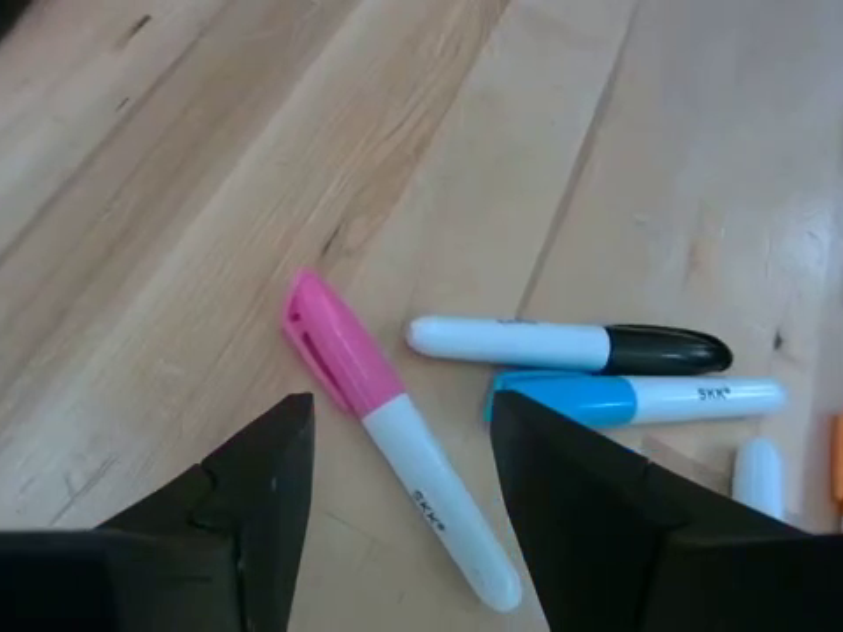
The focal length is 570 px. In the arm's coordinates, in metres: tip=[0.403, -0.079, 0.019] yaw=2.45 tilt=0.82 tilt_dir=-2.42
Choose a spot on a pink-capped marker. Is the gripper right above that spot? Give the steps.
Pink-capped marker: at (327, 334)
Spot straight below the gripper: (387, 444)
Error right in the picture: about -0.015 m
Error up in the picture: about 0.024 m
Picture right, in the arm's axes = (cos(yaw), sin(yaw)) = (cos(2.45), sin(2.45)) = (-0.770, 0.638)
Picture up, in the arm's axes = (-sin(yaw), cos(yaw)) = (-0.638, -0.770)
Move = error right * picture right + error up * picture up = -0.015 * (-0.770, 0.638) + 0.024 * (-0.638, -0.770) = (-0.004, -0.028) m
Goal = tip + move = (0.403, -0.079) + (-0.004, -0.028) = (0.399, -0.107) m
Length of the move = sqrt((-0.004)^2 + (-0.028)^2) = 0.028 m
Lined up (within 0.02 m)? 0.028 >= 0.02, so no
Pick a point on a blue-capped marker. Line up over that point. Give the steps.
Blue-capped marker: at (605, 402)
Spot straight below the gripper: (387, 444)
Error right in the picture: about 0.055 m
Error up in the picture: about 0.012 m
Picture right, in the arm's axes = (cos(yaw), sin(yaw)) = (cos(2.45), sin(2.45)) = (-0.770, 0.638)
Picture up, in the arm's axes = (-sin(yaw), cos(yaw)) = (-0.638, -0.770)
Move = error right * picture right + error up * picture up = 0.055 * (-0.770, 0.638) + 0.012 * (-0.638, -0.770) = (-0.050, 0.026) m
Goal = tip + move = (0.403, -0.079) + (-0.050, 0.026) = (0.353, -0.053) m
Length of the move = sqrt((-0.050)^2 + 0.026^2) = 0.056 m
Already lined up (within 0.02 m)? 0.056 >= 0.02, so no
